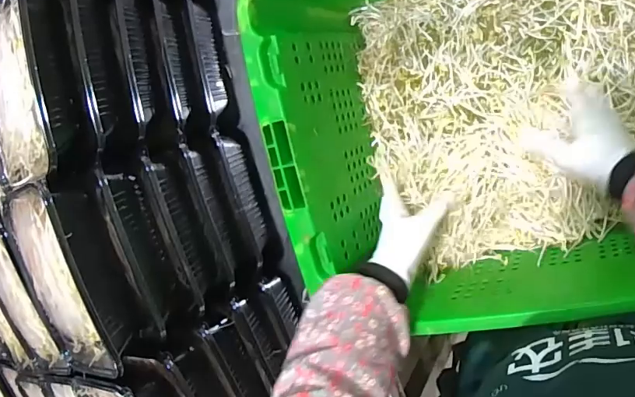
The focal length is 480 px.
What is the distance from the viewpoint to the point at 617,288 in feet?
1.280

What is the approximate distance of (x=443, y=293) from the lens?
20.30 inches

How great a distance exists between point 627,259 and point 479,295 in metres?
0.169

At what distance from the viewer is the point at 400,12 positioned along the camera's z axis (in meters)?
0.589

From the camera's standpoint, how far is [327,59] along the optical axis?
56.2 cm

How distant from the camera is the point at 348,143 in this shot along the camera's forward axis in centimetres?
58.4

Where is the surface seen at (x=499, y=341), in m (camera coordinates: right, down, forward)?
(0.170, 0.142, 0.426)

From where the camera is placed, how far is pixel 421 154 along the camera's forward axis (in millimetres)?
571

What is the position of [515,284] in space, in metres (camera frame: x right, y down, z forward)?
(0.207, 0.094, 0.474)

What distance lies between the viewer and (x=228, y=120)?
61.4cm

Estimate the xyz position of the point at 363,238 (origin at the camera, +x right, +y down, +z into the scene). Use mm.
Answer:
(55, 48, 578)

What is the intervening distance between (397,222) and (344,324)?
143mm

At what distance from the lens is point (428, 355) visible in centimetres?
88.8

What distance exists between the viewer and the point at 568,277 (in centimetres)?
44.5
